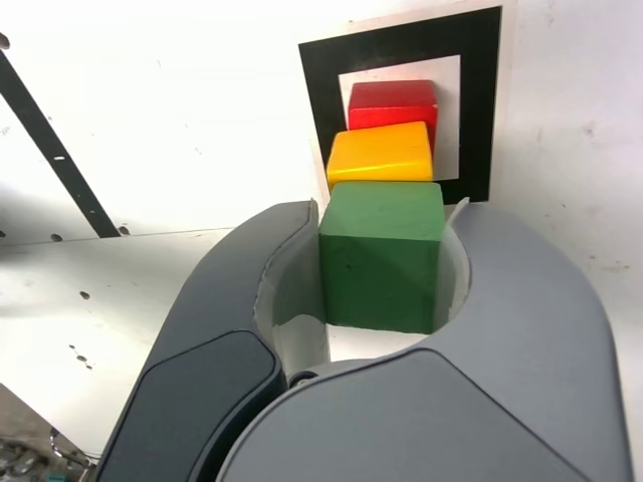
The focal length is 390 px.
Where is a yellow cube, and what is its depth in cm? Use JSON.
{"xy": [382, 153], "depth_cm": 15.8}
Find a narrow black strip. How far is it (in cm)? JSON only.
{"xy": [50, 151], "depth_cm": 26.2}
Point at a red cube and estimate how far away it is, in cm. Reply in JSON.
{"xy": [394, 103], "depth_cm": 18.0}
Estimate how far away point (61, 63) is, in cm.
22.4
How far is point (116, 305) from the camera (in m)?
0.360
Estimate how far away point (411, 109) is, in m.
0.175
